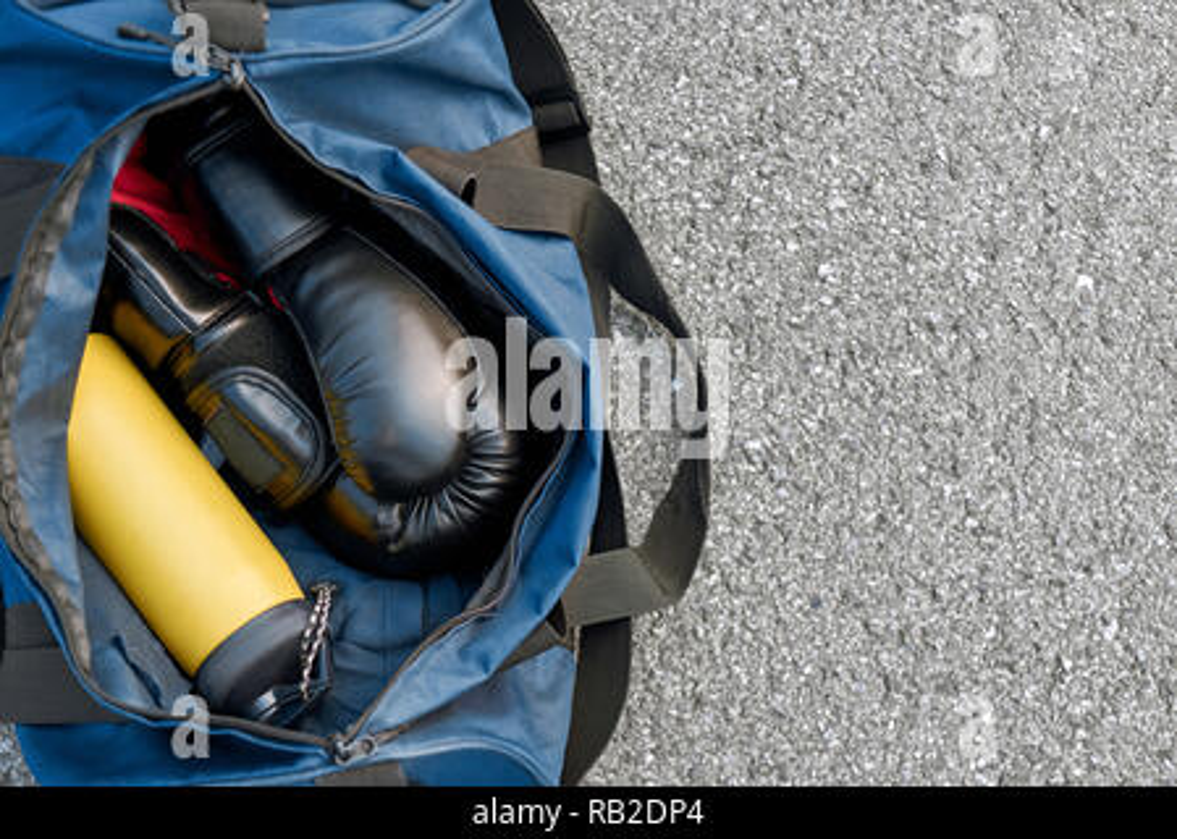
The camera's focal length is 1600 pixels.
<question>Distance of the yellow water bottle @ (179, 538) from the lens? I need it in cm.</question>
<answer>90.1 centimetres</answer>
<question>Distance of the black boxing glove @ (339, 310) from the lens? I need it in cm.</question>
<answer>90.4 centimetres</answer>
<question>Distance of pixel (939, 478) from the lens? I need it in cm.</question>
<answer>105.6 centimetres</answer>
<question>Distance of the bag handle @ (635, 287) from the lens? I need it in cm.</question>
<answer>97.7 centimetres</answer>
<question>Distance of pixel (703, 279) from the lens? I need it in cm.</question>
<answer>107.9 centimetres</answer>
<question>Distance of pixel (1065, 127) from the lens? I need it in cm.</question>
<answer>111.6 centimetres</answer>
